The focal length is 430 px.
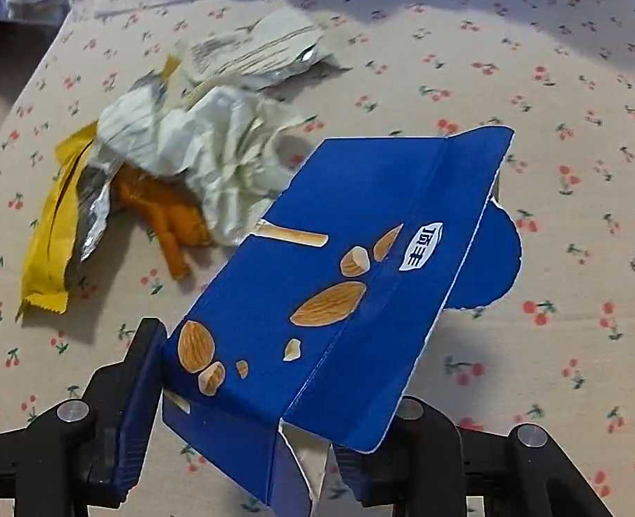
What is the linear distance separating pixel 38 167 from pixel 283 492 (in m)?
0.263

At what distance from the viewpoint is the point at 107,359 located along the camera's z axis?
186mm

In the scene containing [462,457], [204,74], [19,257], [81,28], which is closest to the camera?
[462,457]

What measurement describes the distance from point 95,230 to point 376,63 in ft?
0.642

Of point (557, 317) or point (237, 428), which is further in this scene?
point (557, 317)

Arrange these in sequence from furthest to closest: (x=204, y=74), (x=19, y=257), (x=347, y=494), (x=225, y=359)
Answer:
(x=204, y=74) → (x=19, y=257) → (x=347, y=494) → (x=225, y=359)

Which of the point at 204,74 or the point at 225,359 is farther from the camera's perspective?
the point at 204,74

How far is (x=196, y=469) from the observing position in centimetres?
16.4

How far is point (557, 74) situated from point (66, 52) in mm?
391

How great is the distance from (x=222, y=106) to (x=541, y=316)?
0.591 ft

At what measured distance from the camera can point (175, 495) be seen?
0.159 meters

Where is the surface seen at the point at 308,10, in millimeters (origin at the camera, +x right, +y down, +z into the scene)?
(0, -184, 283)

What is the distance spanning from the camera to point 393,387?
0.248 feet

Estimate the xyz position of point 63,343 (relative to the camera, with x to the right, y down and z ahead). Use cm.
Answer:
(-12.8, 4.7, 19.1)

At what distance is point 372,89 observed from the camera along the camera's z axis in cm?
24.4

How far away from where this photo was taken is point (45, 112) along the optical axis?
0.865 feet

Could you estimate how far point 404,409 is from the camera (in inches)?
3.33

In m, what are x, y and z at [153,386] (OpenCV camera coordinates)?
(-0.037, 0.031, 0.092)

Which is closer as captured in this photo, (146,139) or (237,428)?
(237,428)

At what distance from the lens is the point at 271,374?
0.287 ft

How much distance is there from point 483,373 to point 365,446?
12.3 centimetres

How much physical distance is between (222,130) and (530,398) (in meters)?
0.187

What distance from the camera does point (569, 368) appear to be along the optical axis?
0.170m
